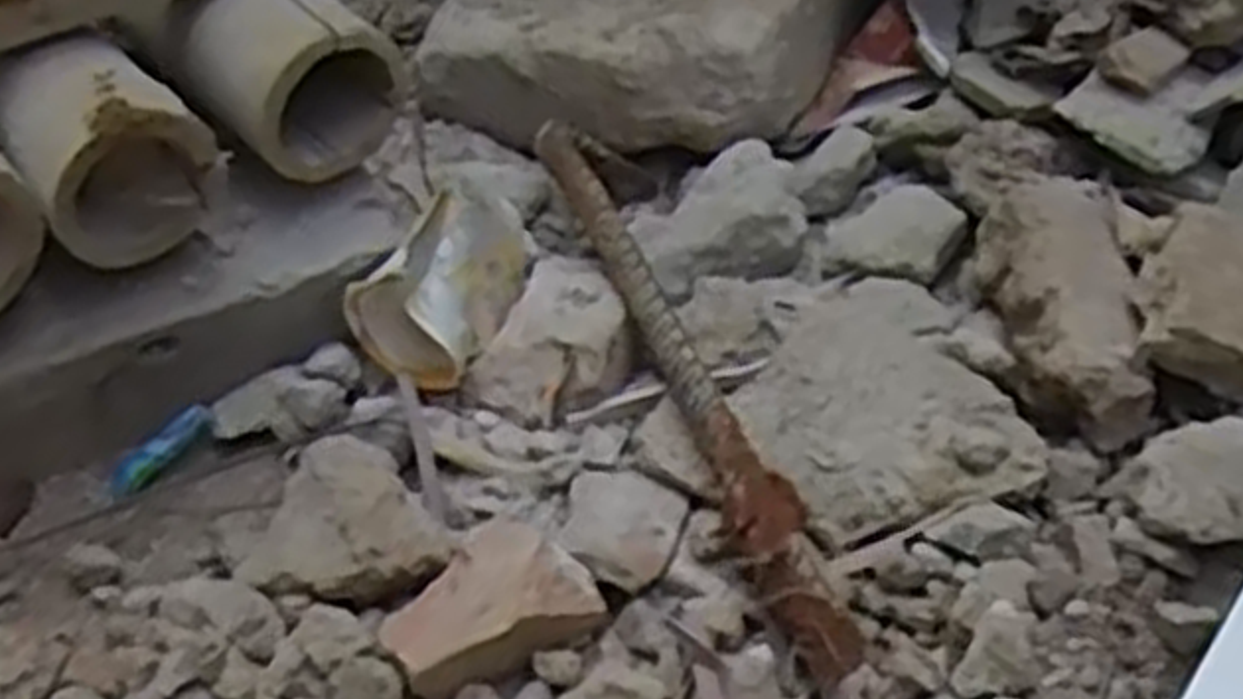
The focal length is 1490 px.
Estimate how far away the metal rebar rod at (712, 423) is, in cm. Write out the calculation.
Edges: (558, 120), (841, 680)
Actual span ≈ 26.3 cm
Span in pixels = √((841 − 558)² + (680 − 120)²) = 627 px
Distance from the camera = focal length × actual span ÷ span in pixels = 1490 × 26.3 ÷ 627 = 62.5 cm
